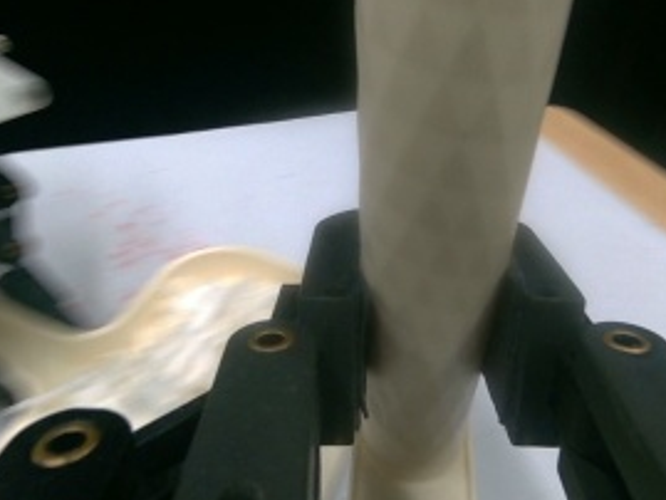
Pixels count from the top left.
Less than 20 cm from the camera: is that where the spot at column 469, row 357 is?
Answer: Yes
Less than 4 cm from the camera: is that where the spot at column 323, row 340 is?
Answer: No
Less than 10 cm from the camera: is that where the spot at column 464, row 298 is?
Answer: Yes
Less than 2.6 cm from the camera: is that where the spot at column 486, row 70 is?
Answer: No
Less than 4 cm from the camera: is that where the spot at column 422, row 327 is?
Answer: No
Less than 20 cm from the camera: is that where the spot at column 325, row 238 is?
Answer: Yes
